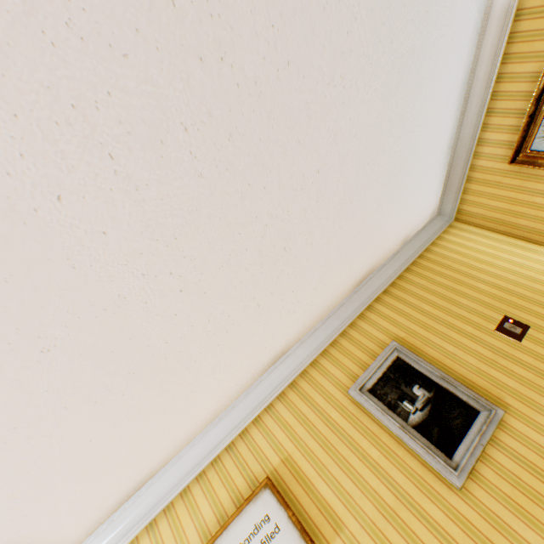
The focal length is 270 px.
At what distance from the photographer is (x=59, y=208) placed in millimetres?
1151

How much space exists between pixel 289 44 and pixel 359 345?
2654 millimetres

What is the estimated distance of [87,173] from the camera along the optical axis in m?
1.16

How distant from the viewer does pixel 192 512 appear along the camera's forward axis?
2225 millimetres

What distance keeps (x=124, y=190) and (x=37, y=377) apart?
1.06 metres

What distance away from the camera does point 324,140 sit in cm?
197

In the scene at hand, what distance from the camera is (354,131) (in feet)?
7.01

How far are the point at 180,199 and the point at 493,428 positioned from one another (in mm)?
2886

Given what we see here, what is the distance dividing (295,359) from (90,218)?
2320mm

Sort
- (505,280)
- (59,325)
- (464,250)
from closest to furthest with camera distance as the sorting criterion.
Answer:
(59,325), (505,280), (464,250)

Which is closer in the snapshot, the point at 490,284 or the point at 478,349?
the point at 478,349

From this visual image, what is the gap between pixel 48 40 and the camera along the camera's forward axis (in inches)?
36.8

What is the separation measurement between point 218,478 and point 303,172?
263cm

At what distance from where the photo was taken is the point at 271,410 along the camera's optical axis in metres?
2.67

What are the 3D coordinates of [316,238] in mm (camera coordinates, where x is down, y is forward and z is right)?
(-299, 2422, 397)

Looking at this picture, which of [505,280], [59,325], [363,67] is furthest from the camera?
[505,280]

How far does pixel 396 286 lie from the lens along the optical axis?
3402mm

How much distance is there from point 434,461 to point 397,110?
114 inches

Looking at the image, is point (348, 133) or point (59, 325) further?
point (348, 133)

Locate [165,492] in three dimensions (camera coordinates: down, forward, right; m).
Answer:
(1.88, 2.32, -0.91)

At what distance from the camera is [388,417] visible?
92.8 inches

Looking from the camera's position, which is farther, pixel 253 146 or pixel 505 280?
pixel 505 280

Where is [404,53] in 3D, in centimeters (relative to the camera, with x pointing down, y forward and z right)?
(-170, 211, 103)
